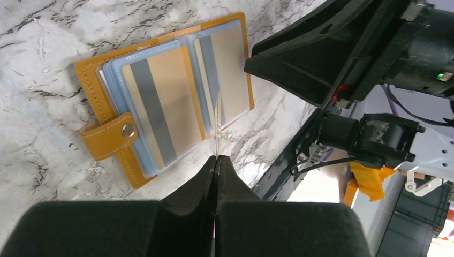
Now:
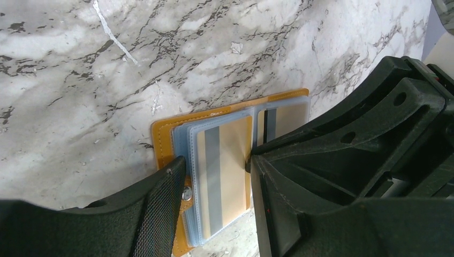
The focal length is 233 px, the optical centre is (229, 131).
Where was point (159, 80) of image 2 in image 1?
[38, 17]
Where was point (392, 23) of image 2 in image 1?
out of view
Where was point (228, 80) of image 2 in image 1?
[134, 19]
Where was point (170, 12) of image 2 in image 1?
out of view
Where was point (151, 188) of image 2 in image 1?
on the gripper
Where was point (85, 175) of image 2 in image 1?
out of view
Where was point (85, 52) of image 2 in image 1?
out of view
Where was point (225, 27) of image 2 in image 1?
out of view
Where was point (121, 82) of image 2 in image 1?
out of view
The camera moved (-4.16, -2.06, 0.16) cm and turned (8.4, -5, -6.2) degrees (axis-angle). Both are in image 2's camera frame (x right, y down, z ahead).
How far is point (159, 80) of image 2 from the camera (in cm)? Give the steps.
In image 1: (38, 17)
Lens distortion: small
With the camera's turn undone = (38, 17) rotated by (-8.4, 5, 6.2) degrees = (90, 46)
Parallax in x = 90 - 159 = -69 px
Pixels from centre = 90 - 229 = -139 px
Depth = (focal length × move right - pixels from centre × move ahead) / parallax = (233 × (-4.16) - (-139) × 0.16) / (-69) = (-969.28 - (-22.24)) / (-69) = -947.04 / (-69) = 13.7 cm
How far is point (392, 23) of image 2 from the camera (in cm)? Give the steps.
In image 1: out of view, so can't triangulate
Depth ≈ 33.7 cm
